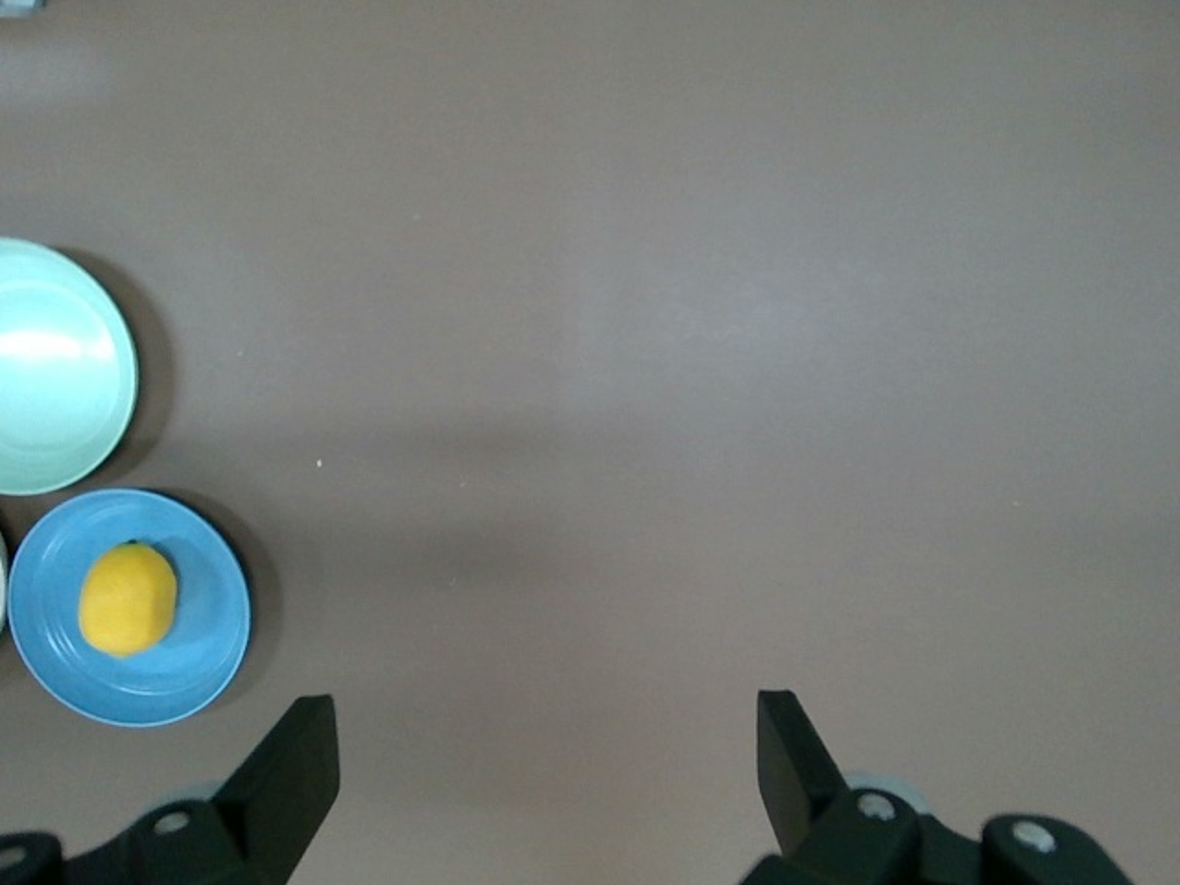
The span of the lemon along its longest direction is nine centimetres.
